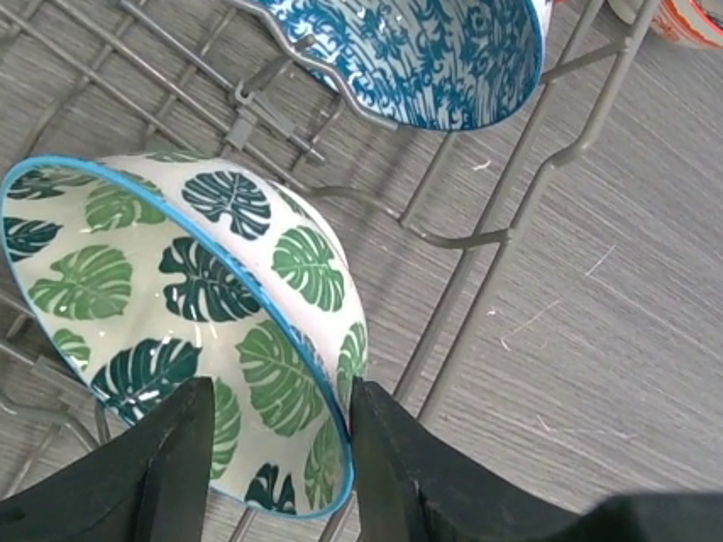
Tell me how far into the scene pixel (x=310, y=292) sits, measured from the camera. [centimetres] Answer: 14.7 centimetres
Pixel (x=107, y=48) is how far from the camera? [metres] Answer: 0.245 metres
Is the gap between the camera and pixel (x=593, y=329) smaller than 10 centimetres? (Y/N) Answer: N
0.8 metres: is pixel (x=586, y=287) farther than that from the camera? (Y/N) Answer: N
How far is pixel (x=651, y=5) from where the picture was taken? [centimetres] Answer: 26.3 centimetres
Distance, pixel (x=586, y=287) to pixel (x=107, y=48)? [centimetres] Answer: 26.5 centimetres
